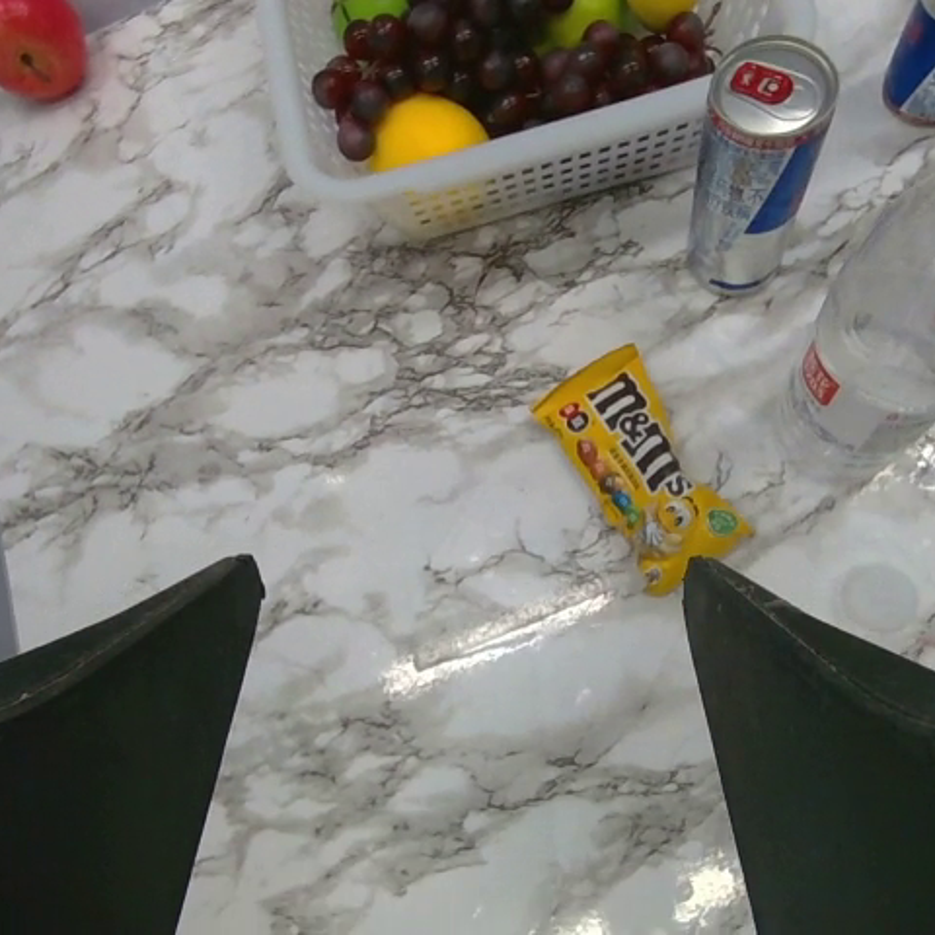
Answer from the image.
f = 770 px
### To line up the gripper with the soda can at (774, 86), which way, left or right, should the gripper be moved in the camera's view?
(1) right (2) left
(1) right

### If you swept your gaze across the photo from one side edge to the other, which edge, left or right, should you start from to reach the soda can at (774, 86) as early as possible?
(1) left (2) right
(2) right

